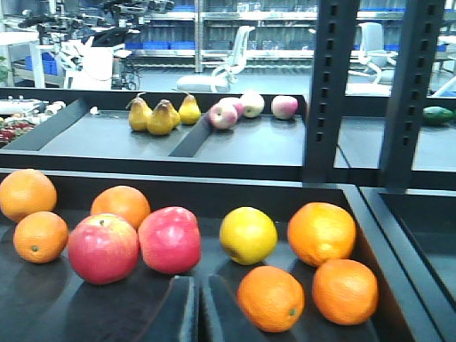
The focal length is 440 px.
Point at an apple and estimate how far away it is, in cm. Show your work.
Pixel: (102, 242)
Edge pixels: (69, 254), (139, 242)
Size in the image = √((139 − 69)² + (254 − 242)²) = 71 px
Real size ≈ 9.1 cm
Depth = focal length × real size / size in the image = 440 × 9.1 / 71 = 56.4 cm
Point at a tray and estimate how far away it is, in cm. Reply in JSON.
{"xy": [432, 228], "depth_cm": 73.7}
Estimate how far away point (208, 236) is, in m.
0.733
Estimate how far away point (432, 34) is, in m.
0.651
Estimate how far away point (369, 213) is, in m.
0.660
